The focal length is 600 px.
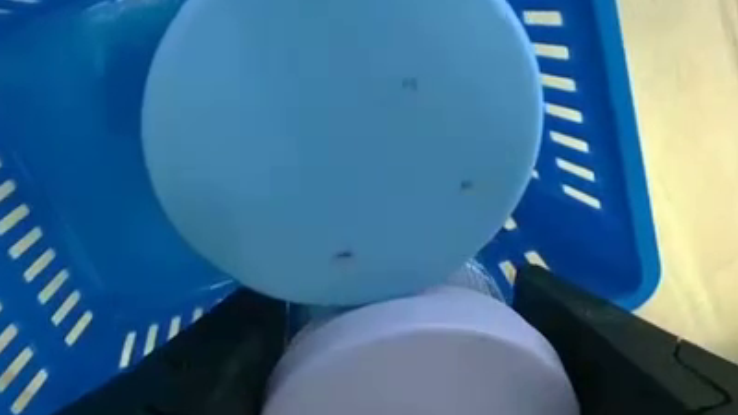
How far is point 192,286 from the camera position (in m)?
0.176

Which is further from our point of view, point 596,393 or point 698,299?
point 698,299

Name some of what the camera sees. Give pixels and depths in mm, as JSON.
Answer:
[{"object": "blue sand timer", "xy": [342, 111], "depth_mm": 63}]

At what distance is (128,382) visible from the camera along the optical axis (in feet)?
0.212

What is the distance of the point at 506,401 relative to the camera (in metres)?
0.078

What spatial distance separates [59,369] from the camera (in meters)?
0.149

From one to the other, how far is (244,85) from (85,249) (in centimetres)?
12.9

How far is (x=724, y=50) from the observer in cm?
17.3

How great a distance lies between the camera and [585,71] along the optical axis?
0.115 metres

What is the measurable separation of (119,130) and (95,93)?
0.011 metres

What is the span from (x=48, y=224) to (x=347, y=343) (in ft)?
0.406

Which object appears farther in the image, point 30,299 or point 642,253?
point 30,299

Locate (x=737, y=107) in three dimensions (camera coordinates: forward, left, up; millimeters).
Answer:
(180, -109, 30)

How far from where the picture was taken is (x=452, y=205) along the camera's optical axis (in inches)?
2.76

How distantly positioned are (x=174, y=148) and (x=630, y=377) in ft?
0.188

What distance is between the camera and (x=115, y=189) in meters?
0.163

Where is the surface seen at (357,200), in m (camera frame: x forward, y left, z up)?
(0.068, 0.001, 0.001)

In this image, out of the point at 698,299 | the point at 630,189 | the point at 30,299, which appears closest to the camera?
the point at 630,189
